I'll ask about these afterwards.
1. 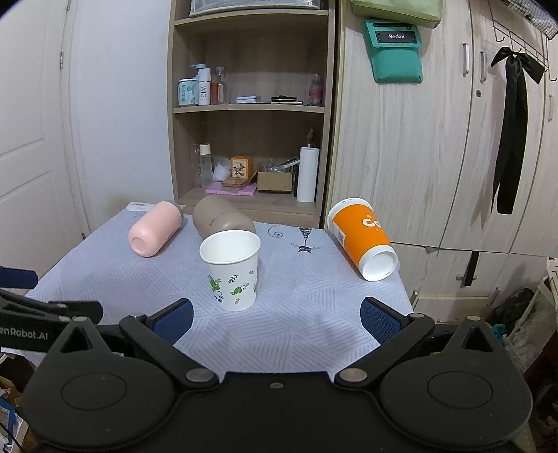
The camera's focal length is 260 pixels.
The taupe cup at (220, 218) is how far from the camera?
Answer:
Roughly 374mm
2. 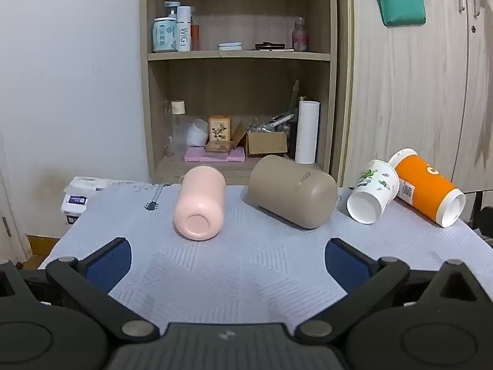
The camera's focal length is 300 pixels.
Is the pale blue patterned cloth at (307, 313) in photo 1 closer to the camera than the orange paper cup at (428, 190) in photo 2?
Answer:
Yes
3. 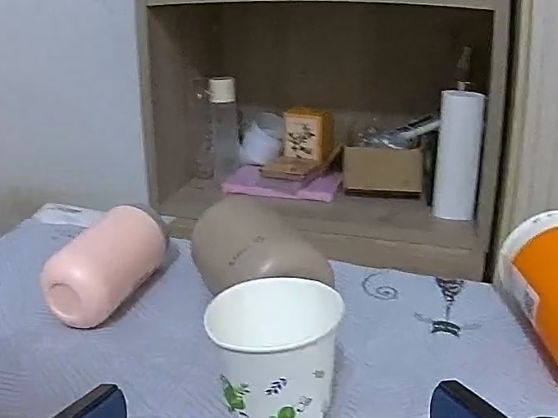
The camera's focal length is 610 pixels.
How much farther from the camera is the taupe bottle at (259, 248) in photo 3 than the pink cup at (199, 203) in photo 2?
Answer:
53mm
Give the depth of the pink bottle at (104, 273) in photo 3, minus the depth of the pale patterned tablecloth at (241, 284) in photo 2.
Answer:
134mm
